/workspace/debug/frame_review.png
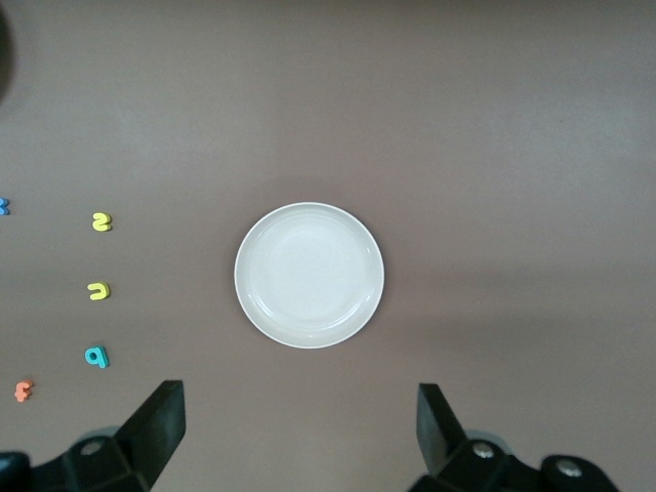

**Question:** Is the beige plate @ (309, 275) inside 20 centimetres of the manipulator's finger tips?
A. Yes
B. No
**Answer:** B

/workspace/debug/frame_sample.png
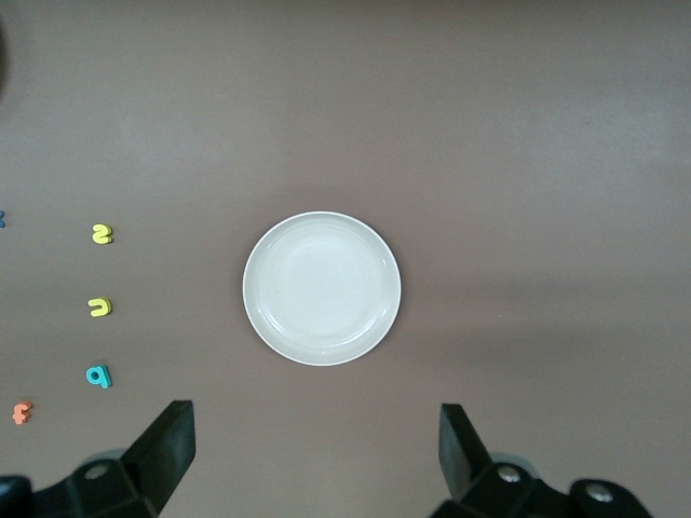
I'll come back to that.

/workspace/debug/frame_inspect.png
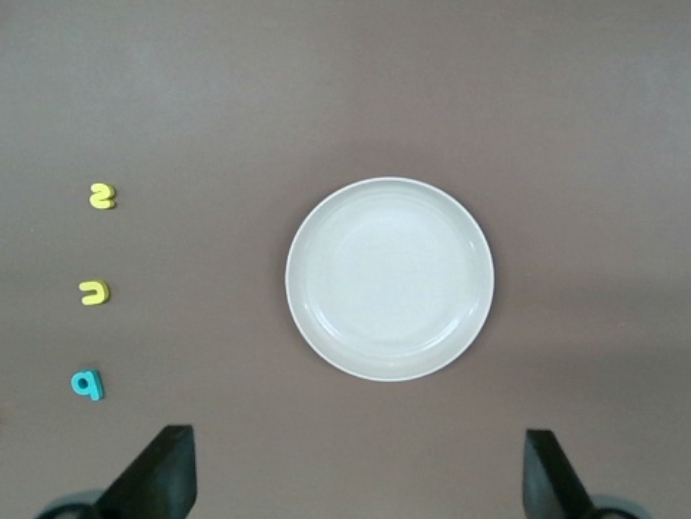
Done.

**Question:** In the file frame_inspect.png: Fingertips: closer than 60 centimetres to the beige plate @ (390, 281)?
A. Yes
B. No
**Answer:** A

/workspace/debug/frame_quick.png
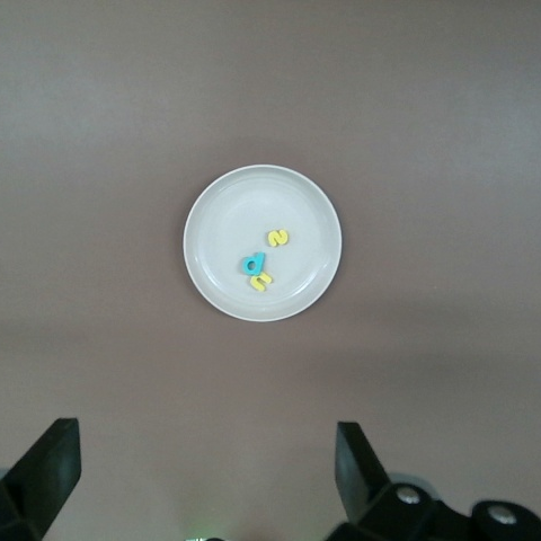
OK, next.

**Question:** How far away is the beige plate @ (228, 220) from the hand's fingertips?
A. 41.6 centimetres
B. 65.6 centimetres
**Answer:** A

